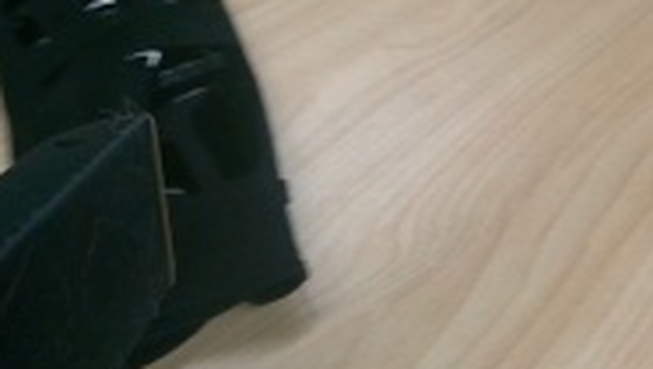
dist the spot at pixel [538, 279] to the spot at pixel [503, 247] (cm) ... 1.9
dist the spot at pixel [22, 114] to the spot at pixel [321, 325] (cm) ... 14.2
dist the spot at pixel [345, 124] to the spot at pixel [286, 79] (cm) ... 3.4
